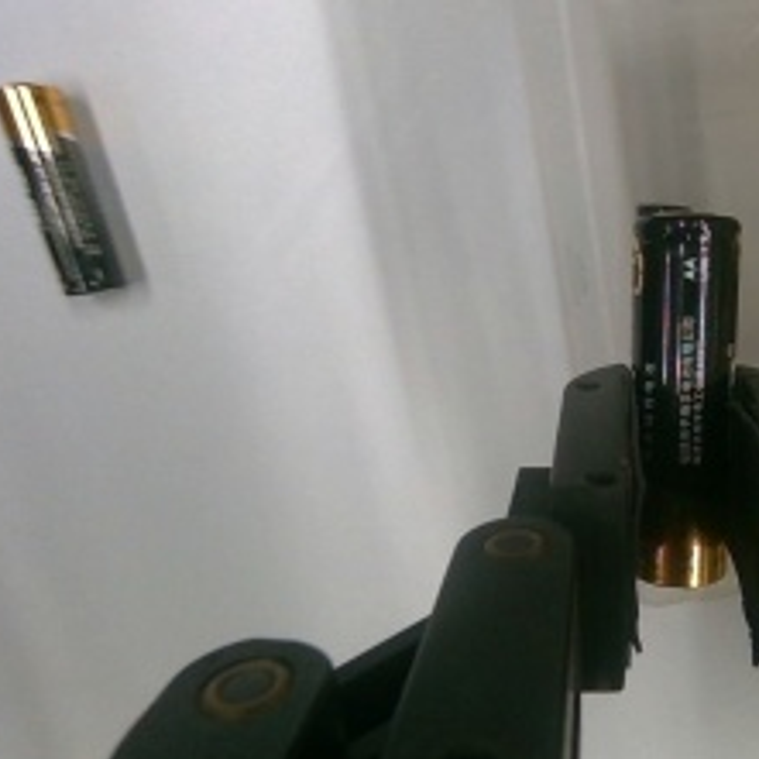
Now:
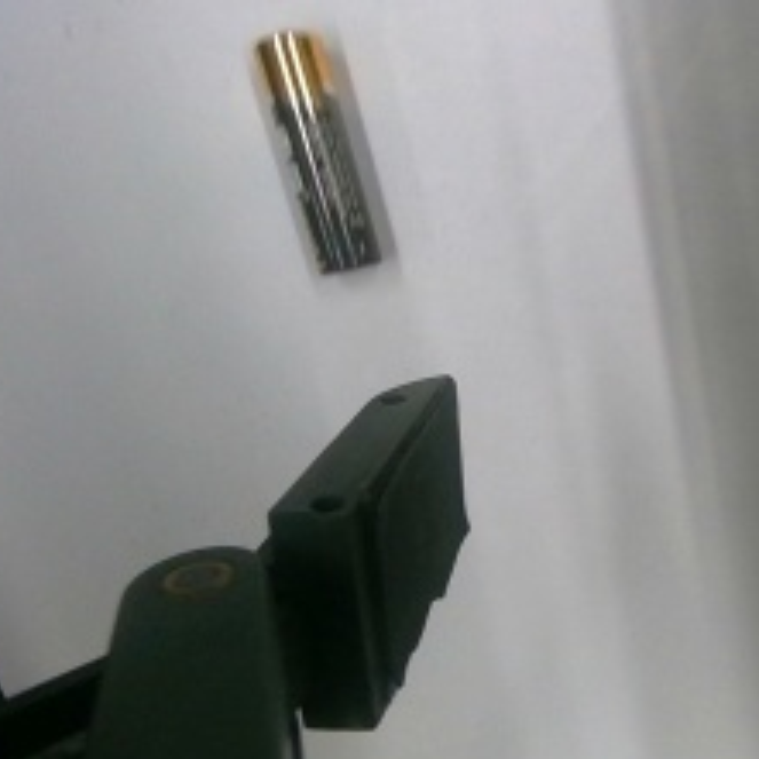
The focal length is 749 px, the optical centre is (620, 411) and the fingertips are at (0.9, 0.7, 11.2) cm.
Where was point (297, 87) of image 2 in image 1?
[31, 132]
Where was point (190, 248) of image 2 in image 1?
out of view
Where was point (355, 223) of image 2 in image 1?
[90, 252]
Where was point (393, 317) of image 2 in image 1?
[144, 334]
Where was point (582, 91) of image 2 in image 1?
[311, 138]
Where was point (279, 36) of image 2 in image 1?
[12, 88]
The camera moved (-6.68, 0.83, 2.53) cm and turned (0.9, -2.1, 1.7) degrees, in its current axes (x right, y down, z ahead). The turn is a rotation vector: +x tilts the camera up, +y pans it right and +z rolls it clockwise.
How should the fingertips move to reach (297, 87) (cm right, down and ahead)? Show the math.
Same point in image 1: (31, 132)
Lens distortion: small
Without the rotation = (31, 132) rotated by (-0.9, 2.1, -1.7) degrees = (70, 169)
Disparity in x = 70 - 297 = -227 px
Pixels from centre = 70 - 620 = -550 px
Depth = (focal length * move right - pixels from centre * move ahead) / disparity = (749 * (-6.68) - (-550) * 2.53) / (-227) = (-5003.32 - (-1391.5)) / (-227) = -3611.82 / (-227) = 15.9 cm
Right of the camera = (x - centre x) * depth / focal length = (297 - 620) * 15.9 / 749 = -6.9 cm
Down from the camera = (y - centre y) * depth / focal length = (87 - 411) * 15.9 / 749 = -6.9 cm
Offset = (right, down, depth) - fingertips = (-6.9, -6.9, 15.9) - (0.9, 0.7, 11.2) = (-7.8, -7.6, 4.7) cm
If I closed now, would that point be between the fingertips? no
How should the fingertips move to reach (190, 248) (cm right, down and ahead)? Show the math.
Same point in image 1: out of view, so can't triangulate
Depth ~ 16.9 cm
Right of the camera = (x - centre x) * depth / focal length = (190 - 620) * 16.9 / 749 = -9.7 cm
Down from the camera = (y - centre y) * depth / focal length = (248 - 411) * 16.9 / 749 = -3.7 cm
Offset = (right, down, depth) - fingertips = (-9.7, -3.7, 16.9) - (0.9, 0.7, 11.2) = (-10.6, -4.4, 5.7) cm
If I closed now, would that point be between the fingertips? no
